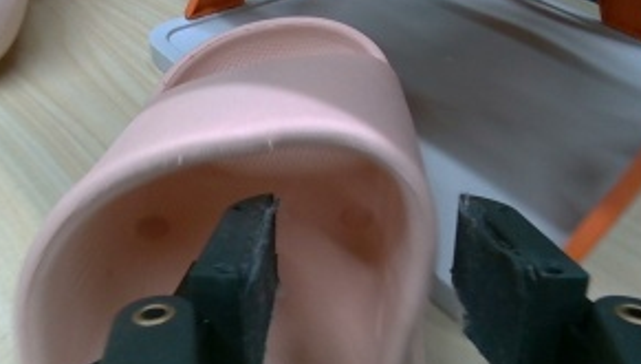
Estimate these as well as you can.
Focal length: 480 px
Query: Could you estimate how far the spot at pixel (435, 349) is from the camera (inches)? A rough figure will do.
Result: About 6 in.
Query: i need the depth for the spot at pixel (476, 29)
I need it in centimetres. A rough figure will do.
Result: The depth is 30 cm.
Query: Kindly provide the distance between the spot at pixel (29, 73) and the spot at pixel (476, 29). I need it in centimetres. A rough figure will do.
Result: Just about 26 cm.
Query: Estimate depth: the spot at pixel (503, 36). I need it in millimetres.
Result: Somewhere near 302 mm.
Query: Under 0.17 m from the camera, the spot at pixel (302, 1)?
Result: no
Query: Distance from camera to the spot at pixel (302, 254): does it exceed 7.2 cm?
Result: yes
